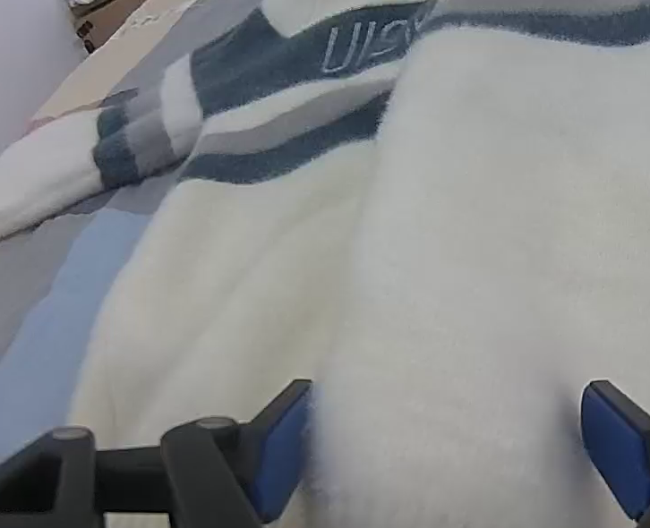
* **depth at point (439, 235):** 17.1 centimetres.
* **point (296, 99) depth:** 43.3 centimetres.
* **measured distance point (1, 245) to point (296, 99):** 34.8 centimetres.
